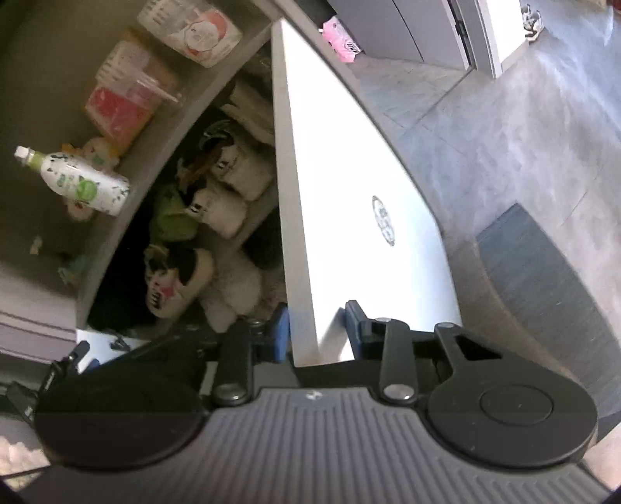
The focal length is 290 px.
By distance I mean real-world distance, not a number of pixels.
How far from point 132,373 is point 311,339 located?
0.08 metres

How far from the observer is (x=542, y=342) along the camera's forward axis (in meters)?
0.66

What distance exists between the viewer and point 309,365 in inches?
4.50

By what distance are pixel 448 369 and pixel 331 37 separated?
170.3 cm

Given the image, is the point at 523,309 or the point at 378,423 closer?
the point at 378,423

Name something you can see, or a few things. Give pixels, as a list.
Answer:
- cabinet door (349, 202)

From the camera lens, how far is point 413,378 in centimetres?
6.2

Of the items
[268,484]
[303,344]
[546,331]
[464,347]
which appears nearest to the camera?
[268,484]

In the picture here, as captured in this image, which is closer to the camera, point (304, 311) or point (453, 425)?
point (453, 425)

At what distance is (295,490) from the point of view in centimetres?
3.3

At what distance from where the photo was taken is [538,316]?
697 millimetres

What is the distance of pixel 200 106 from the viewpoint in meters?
0.34

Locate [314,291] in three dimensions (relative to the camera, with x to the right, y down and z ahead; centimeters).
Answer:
(0.0, 1.8, 13.0)

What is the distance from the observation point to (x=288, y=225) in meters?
0.14

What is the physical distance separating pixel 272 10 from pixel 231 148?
25.5 cm

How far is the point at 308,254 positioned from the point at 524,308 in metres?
0.92

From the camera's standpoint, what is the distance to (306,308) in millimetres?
125

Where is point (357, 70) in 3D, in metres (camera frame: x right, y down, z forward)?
(0.238, -1.043, 1.422)
